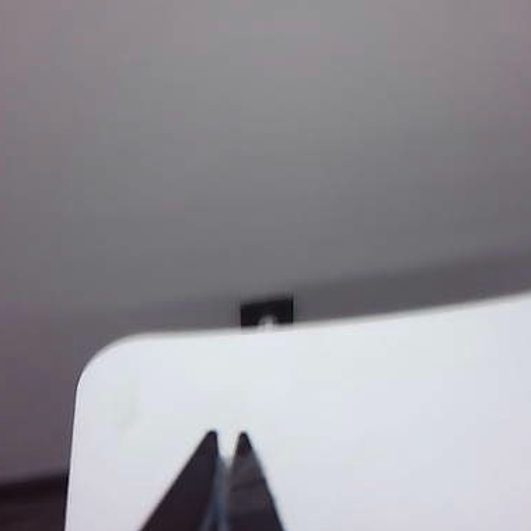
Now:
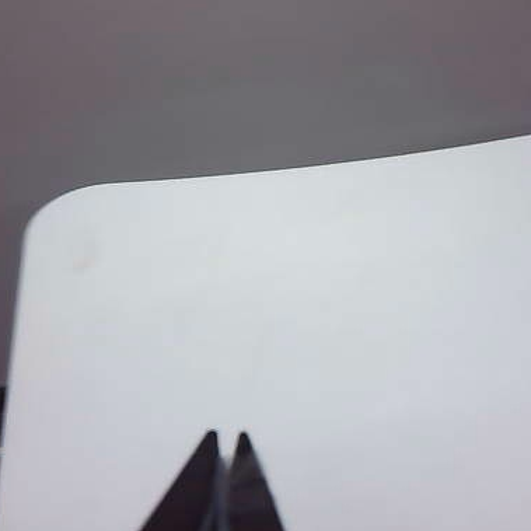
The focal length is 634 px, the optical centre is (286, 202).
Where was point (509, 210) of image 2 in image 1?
[490, 380]
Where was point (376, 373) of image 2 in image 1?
out of view
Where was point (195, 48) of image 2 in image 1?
[220, 184]
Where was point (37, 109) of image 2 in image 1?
[77, 234]
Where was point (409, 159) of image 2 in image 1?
[407, 322]
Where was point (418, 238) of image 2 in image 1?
[412, 406]
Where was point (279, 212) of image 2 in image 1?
[294, 373]
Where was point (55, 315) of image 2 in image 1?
[106, 474]
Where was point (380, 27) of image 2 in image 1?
[385, 167]
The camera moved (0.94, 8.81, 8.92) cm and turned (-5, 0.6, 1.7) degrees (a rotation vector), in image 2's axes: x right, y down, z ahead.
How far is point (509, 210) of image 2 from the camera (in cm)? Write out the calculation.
In image 1: (490, 380)
Lens distortion: small
With the camera's turn undone = (490, 380) rotated by (5, -0.6, -1.7) degrees = (483, 315)
Parallax in y = 315 - 210 = 105 px
Pixels from centre = 315 - 202 = 113 px
Depth = (focal length * move down - pixels from centre * move ahead) / parallax = (634 * 8.81 - 113 * 8.92) / 105 = (5585.54 - 1007.96) / 105 = 4577.58 / 105 = 43.6 cm
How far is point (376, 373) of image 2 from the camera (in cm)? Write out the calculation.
In image 1: out of view, so can't triangulate
Depth: about 33.9 cm
